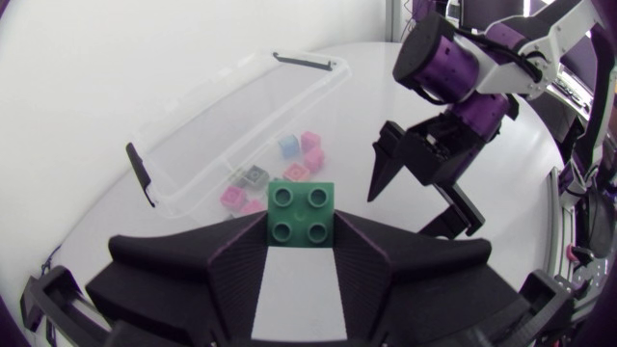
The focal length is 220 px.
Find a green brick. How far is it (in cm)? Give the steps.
Position in the image: (301, 200)
Edges: (300, 182), (300, 247)
Span in pixels = 247 - 182 = 65 px
Actual span ≈ 3.1 cm
Depth = focal length · actual span / span in pixels = 220 · 3.1 / 65 = 10.5 cm
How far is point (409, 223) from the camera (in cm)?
28.5
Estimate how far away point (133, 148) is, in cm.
20.2
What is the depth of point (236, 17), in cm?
51.7
